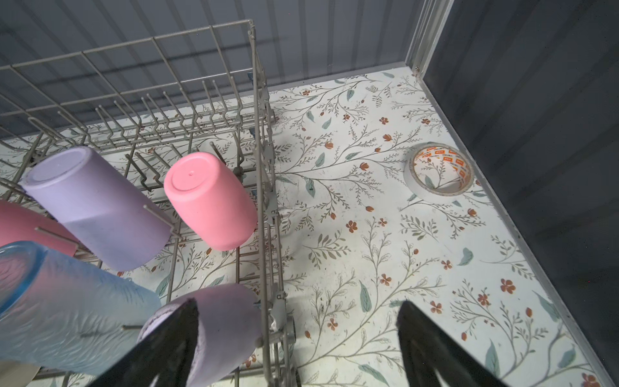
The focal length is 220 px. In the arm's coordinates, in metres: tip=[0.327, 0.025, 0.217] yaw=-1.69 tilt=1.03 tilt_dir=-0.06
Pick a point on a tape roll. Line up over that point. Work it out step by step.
Tape roll: pixel (438, 171)
Where the gripper would land: (313, 326)
Error right in the image ≈ 0.214 m
Error up in the image ≈ 0.200 m
Image right, in the arm's axes = (cos(yaw), sin(yaw)) = (cos(-1.69), sin(-1.69)) = (-0.119, -0.993)
Image up, in the arm's axes = (-sin(yaw), cos(yaw)) = (0.993, -0.119)
Move = error right × image right + error up × image up = 0.214 × (-0.119, -0.993) + 0.200 × (0.993, -0.119) = (0.173, -0.236) m
New position = tip + move = (0.327, 0.025) + (0.173, -0.236) = (0.500, -0.211) m
Distance to move = √(0.173² + (-0.236)²) = 0.293 m
Lined up to begin with (within 0.02 m)? 0.293 ≥ 0.02, so no
